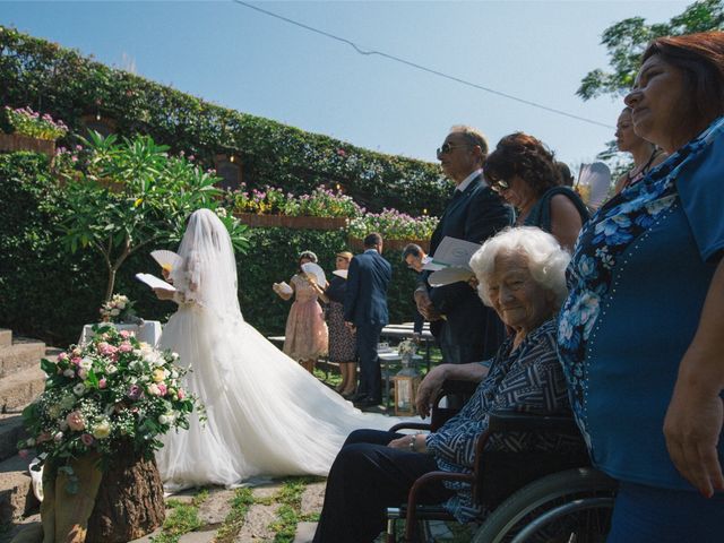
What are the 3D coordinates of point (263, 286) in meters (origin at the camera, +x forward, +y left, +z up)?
(10.89, 1.79, -0.28)

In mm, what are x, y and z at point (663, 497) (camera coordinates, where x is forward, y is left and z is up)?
(1352, -677, -507)

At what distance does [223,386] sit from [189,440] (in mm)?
461

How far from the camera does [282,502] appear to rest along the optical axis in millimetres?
3871

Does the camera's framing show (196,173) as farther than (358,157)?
No

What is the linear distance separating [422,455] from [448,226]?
1731 millimetres

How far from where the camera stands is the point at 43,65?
35.6 ft

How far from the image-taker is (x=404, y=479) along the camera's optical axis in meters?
2.19

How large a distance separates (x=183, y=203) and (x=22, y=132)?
2566mm

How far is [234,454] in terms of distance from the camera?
4.40m

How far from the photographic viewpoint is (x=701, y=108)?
1.49 metres

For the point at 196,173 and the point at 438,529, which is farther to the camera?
the point at 196,173

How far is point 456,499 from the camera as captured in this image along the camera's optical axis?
6.70ft

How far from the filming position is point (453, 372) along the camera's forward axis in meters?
2.71

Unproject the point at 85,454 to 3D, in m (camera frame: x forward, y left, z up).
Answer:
(3.17, 1.45, -0.96)

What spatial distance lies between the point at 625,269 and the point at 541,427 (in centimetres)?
61

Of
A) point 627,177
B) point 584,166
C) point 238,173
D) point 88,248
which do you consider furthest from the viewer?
point 238,173

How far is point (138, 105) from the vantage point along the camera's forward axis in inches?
483

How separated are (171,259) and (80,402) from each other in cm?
183

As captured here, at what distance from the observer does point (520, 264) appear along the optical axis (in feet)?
7.31

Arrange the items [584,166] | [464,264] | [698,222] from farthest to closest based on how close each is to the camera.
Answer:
[584,166] > [464,264] > [698,222]

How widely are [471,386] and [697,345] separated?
1587mm

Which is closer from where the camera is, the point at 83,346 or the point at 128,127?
the point at 83,346
